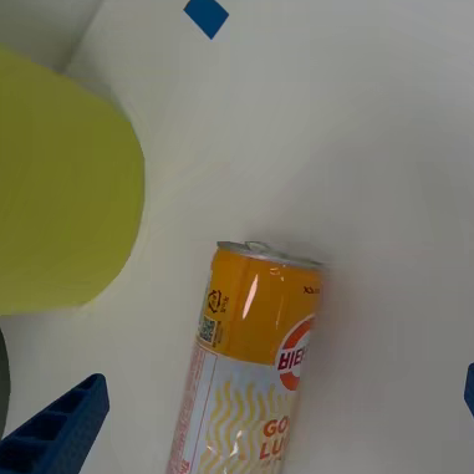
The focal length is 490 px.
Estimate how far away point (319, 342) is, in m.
0.243
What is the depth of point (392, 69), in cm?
23.7
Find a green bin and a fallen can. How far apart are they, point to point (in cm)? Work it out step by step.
Green bin: at (54, 192), depth ≈ 26.6 cm
Fallen can: at (246, 403), depth ≈ 20.8 cm
Gap in the image plane ≈ 14.6 cm
Depth gap = 26.6 − 20.8 = 5.8 cm
Straight-line distance = √(gap in the image plane² + depth gap²) = √(14.6² + 5.8²) = 15.7 cm
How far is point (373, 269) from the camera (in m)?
0.232
